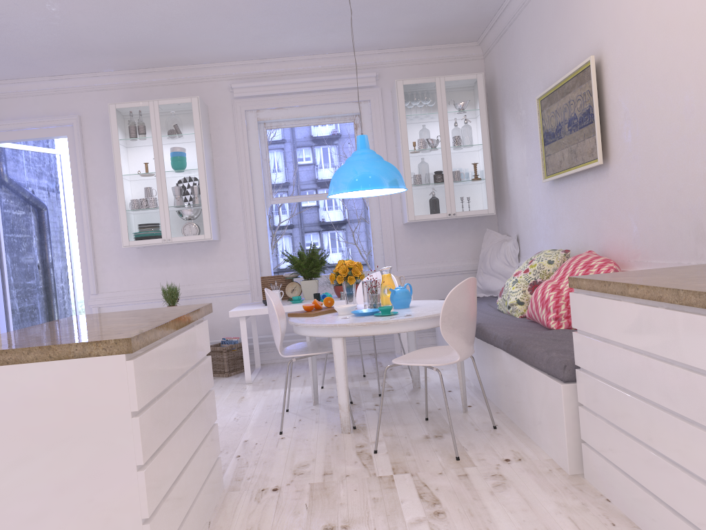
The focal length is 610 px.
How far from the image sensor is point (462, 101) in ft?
18.5

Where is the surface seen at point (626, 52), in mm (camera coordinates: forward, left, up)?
(3262, -1458, 1131)

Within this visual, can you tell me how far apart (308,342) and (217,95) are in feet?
10.1

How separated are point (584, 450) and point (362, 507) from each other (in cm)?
94

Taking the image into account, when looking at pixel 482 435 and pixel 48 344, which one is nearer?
pixel 48 344

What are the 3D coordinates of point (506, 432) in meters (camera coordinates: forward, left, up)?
(3.23, -0.81, -0.88)

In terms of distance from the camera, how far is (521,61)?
16.2 ft

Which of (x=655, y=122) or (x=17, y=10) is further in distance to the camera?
(x=17, y=10)

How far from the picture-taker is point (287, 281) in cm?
571

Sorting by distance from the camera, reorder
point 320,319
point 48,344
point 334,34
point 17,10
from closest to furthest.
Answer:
point 48,344
point 320,319
point 17,10
point 334,34

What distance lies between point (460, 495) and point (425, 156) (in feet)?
12.1

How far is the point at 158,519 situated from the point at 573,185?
3.34 m

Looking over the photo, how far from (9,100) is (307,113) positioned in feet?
9.39

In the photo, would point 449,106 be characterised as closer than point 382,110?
Yes

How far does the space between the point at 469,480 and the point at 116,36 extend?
14.4 ft

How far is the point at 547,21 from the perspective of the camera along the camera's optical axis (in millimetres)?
4325

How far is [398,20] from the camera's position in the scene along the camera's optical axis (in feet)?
17.0

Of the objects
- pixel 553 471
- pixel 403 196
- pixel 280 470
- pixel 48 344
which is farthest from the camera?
pixel 403 196

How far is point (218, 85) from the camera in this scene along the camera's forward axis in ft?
19.5

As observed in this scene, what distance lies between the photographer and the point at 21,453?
1740 mm

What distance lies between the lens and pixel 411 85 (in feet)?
18.4

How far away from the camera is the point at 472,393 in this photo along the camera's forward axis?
13.4ft

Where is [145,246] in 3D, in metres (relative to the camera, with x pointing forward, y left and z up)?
(5.81, 1.97, 0.17)
